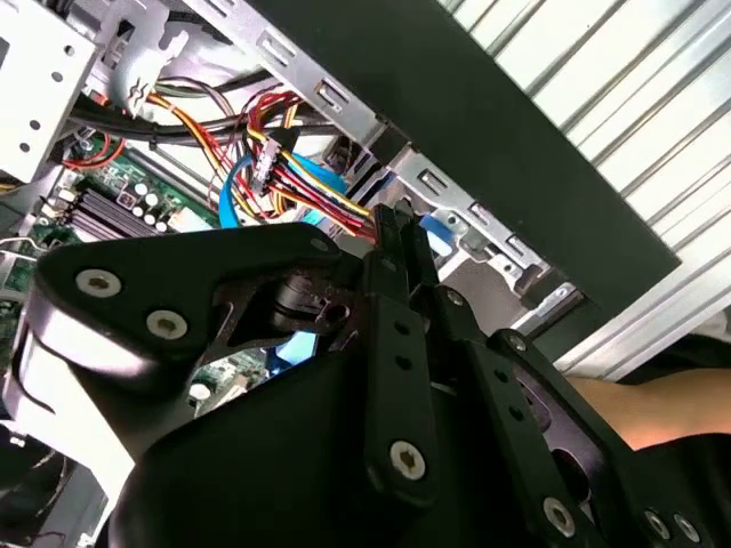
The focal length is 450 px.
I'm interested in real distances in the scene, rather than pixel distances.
Euclidean the point at [729, 125]–the point at [298, 306] = 38cm
camera-to-point at [298, 306] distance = 11cm
depth to the point at [163, 330] = 7cm
depth at the point at [729, 125] = 33cm
the point at [361, 89] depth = 14cm
depth reading for the point at [272, 248] = 10cm
the point at [648, 523] z distance from camera = 8cm
